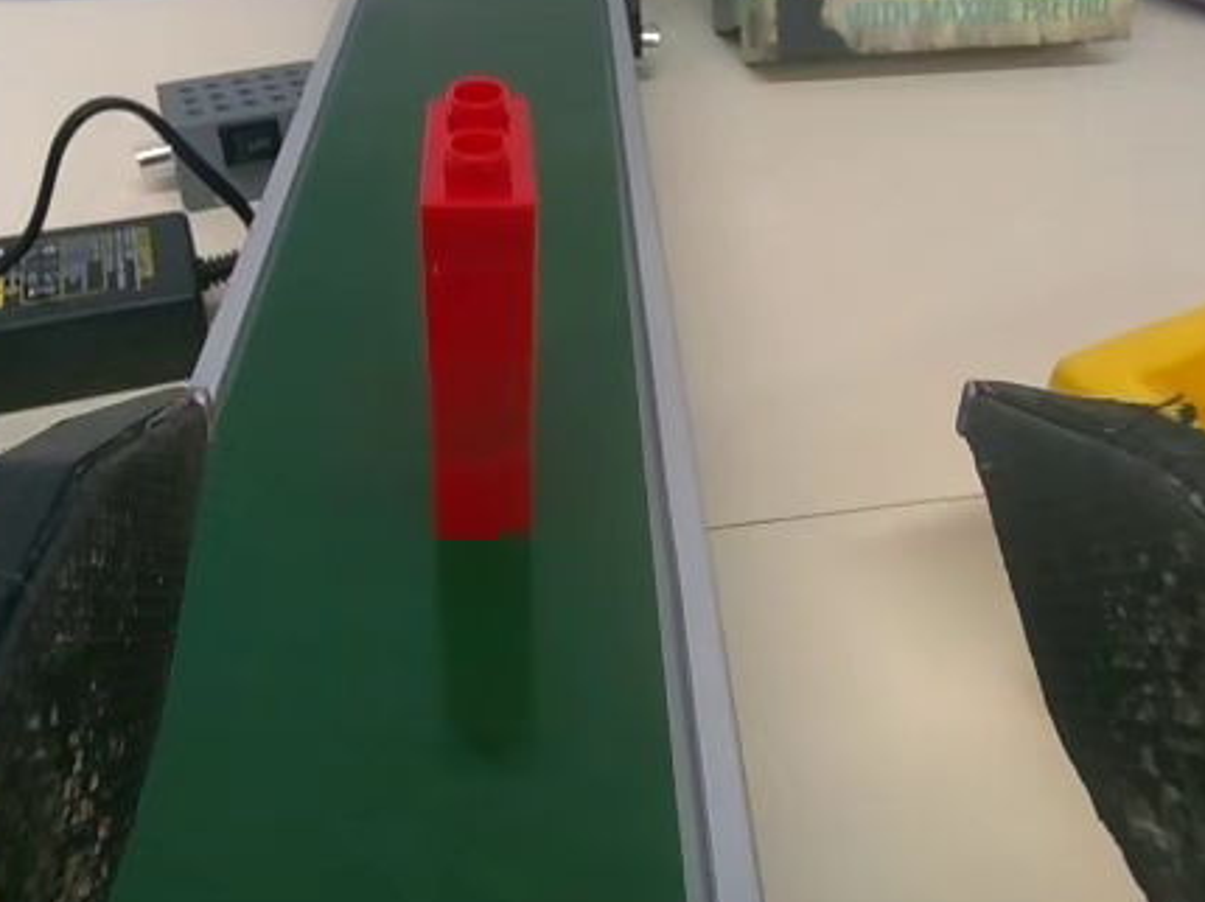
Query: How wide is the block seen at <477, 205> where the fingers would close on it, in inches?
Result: About 0.6 in across.
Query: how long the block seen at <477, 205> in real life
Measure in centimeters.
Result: About 7.6 cm.
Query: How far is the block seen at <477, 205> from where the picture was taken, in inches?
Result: The camera is 6.0 in from the block seen at <477, 205>.
